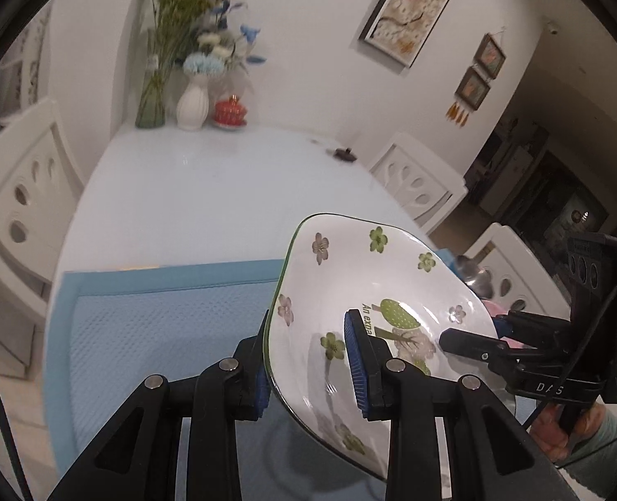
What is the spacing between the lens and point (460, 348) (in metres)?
0.157

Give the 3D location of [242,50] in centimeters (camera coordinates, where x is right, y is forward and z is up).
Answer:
(-18.2, 51.2, 54.1)

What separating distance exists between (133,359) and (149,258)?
5.36 inches

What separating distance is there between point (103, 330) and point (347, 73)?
0.928 metres

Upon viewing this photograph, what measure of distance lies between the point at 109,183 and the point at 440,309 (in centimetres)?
51.6

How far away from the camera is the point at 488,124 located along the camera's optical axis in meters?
1.106

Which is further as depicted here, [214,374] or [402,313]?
[402,313]

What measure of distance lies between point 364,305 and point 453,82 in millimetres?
1218

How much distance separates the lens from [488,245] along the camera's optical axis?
52.7 centimetres

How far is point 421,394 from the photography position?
0.061 m

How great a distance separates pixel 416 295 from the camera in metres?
0.199

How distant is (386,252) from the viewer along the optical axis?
0.203m

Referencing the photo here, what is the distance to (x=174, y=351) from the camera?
0.208m

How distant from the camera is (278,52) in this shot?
22.88 inches

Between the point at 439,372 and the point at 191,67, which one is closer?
the point at 439,372

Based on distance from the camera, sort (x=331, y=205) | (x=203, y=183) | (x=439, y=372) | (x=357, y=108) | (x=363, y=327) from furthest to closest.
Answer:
1. (x=357, y=108)
2. (x=331, y=205)
3. (x=203, y=183)
4. (x=439, y=372)
5. (x=363, y=327)

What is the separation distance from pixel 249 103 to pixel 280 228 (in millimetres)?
523

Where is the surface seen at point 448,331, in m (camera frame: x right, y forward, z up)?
(0.108, 0.168, -0.063)

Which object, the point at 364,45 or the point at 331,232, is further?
the point at 364,45

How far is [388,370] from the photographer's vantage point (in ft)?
0.242

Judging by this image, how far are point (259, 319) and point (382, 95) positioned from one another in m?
0.932

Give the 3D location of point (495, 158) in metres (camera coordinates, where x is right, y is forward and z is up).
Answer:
(3.302, 3.368, 1.630)

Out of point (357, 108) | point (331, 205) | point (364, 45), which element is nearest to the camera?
point (331, 205)
